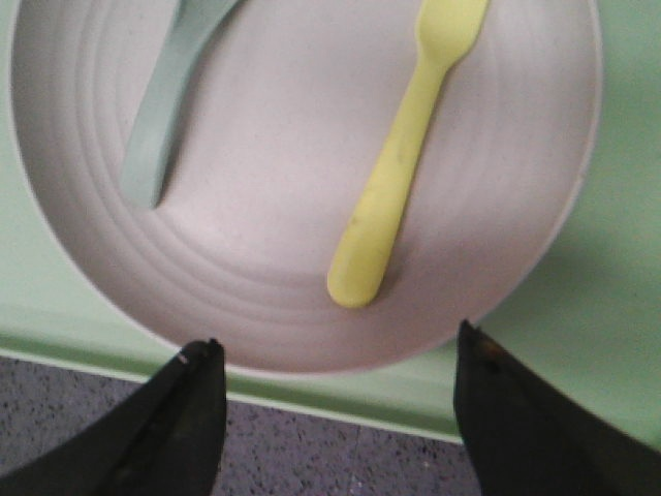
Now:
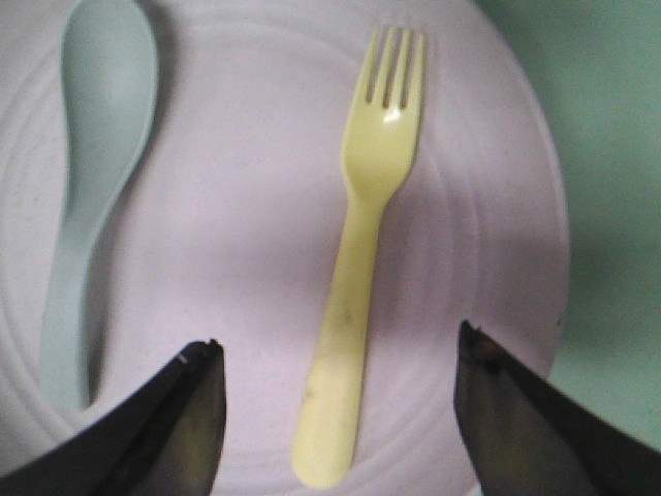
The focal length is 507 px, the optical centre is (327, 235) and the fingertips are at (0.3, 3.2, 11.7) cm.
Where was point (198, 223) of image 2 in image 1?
[281, 61]
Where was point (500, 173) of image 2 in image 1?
[548, 62]
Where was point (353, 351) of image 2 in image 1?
[399, 190]
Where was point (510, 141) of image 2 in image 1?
[562, 33]
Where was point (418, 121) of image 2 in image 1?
[486, 5]
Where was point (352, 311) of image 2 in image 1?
[404, 156]
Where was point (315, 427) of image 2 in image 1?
[353, 250]
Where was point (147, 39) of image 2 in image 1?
out of view
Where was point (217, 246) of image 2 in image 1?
[293, 83]
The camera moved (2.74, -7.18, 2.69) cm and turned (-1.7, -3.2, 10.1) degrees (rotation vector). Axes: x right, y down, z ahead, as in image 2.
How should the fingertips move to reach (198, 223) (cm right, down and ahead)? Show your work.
In image 1: (281, 61)
Lens distortion: small
Corrected for the turn = (281, 61) rotated by (1.7, 3.2, -10.1) degrees = (278, 53)
Shift in y = 53 - 223 = -170 px
Pixels from centre = 53 - 235 = -182 px
Depth = (focal length × move down - pixels from centre × move ahead) / shift = (507 × (-7.18) - (-182) × 2.69) / (-170) = (-3640.26 - (-489.58)) / (-170) = -3150.68 / (-170) = 18.5 cm
Right of the camera = (x - centre x) × depth / focal length = (198 - 327) × 18.5 / 507 = -4.7 cm
Down from the camera = (y - centre y) × depth / focal length = (223 - 235) × 18.5 / 507 = -0.4 cm
From the fingertips = (right, down, depth) - fingertips = (-4.7, -0.4, 18.5) - (0.3, 3.2, 11.7) = (-5.0, -3.6, 6.8) cm
If I closed now, would that point be between the fingertips? no
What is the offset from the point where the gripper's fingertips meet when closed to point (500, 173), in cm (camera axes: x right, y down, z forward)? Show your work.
In image 1: (548, 62)
Lens distortion: small
Corrected for the turn = (548, 62) rotated by (1.7, 3.2, -10.1) degrees = (549, 0)
Shift in y = 0 - 173 = -173 px
Pixels from centre = 0 - 235 = -235 px
Depth = (focal length × move down - pixels from centre × move ahead) / shift = (507 × (-7.18) - (-235) × 2.69) / (-173) = (-3640.26 - (-632.15)) / (-173) = -3008.11 / (-173) = 17.4 cm
Right of the camera = (x - centre x) × depth / focal length = (500 - 327) × 17.4 / 507 = 5.9 cm
Down from the camera = (y - centre y) × depth / focal length = (173 - 235) × 17.4 / 507 = -2.1 cm
From the fingertips = (right, down, depth) - fingertips = (5.9, -2.1, 17.4) - (0.3, 3.2, 11.7) = (5.6, -5.3, 5.7) cm
If I closed now, would that point be between the fingertips? no
